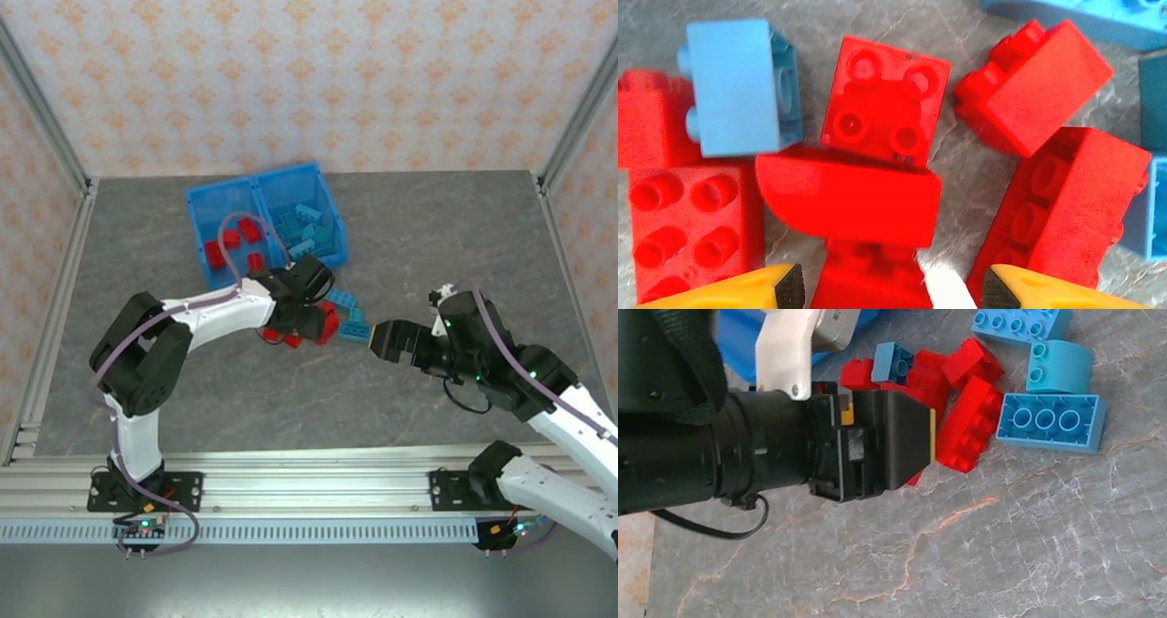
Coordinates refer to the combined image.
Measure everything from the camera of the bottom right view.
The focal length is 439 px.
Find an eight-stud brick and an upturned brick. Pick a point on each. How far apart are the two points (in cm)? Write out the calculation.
Eight-stud brick: at (1025, 313), depth: about 29.7 cm
Upturned brick: at (1052, 422), depth: about 27.3 cm
Offset across the image: about 8.1 cm
Depth offset = 29.7 - 27.3 = 2.4 cm
Straight-line distance = sqrt(offset across the image^2 + depth offset^2) = sqrt(8.1^2 + 2.4^2) = 8.4 cm
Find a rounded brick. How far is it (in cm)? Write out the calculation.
Pixel: (1061, 364)
Edges: (1029, 366), (1091, 366)
Size in the image = 1091 - 1029 = 62 px
Real size: about 4.1 cm
Distance from the camera = focal length * real size / size in the image = 439 * 4.1 / 62 = 29.0 cm
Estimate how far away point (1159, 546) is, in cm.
25.2
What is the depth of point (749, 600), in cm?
48.5
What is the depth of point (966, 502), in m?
0.332
